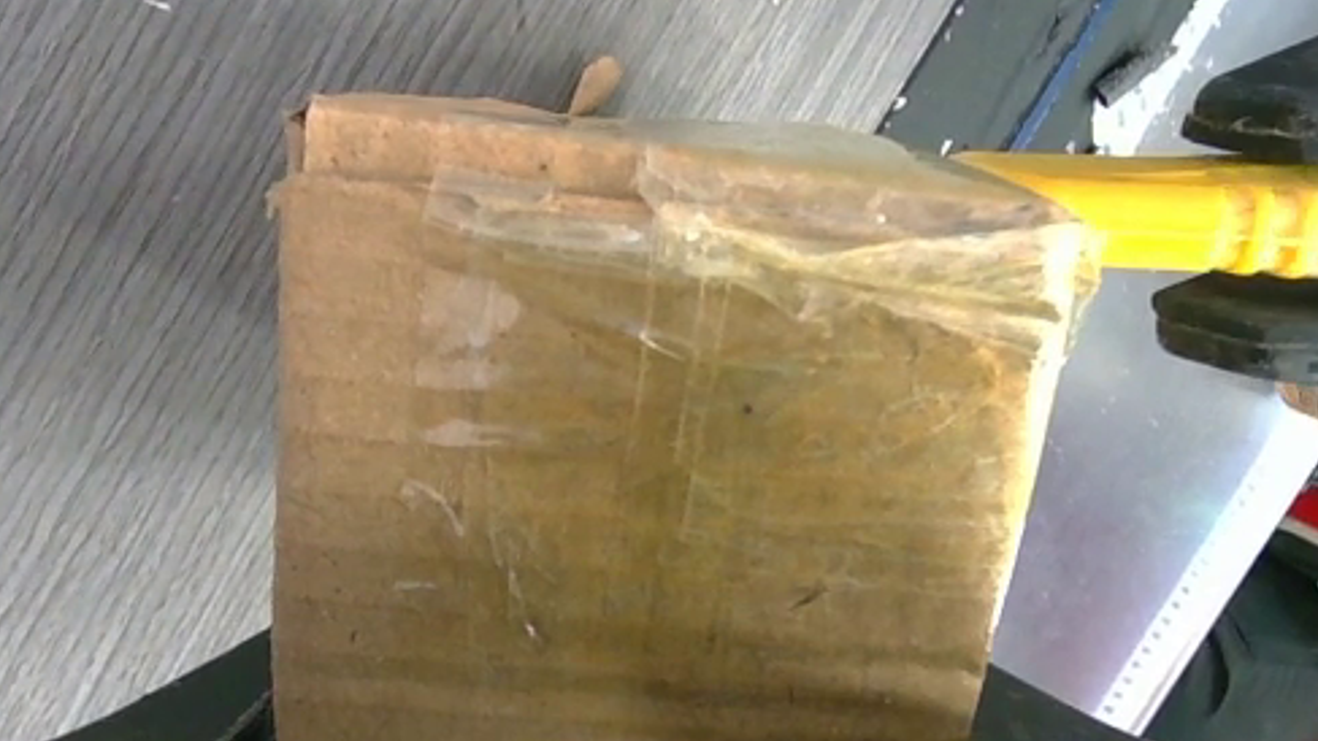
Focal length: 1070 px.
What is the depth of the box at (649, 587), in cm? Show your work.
True size ≈ 5.2 cm
Endpoints: (276, 582), (1002, 593)
Apparent size = √((1002 − 276)² + (593 − 582)²) = 726 px
Depth = focal length × true size ÷ apparent size = 1070 × 5.2 ÷ 726 = 7.7 cm
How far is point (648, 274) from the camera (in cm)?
6.9
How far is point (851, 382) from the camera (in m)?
0.071
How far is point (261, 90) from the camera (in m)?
0.191
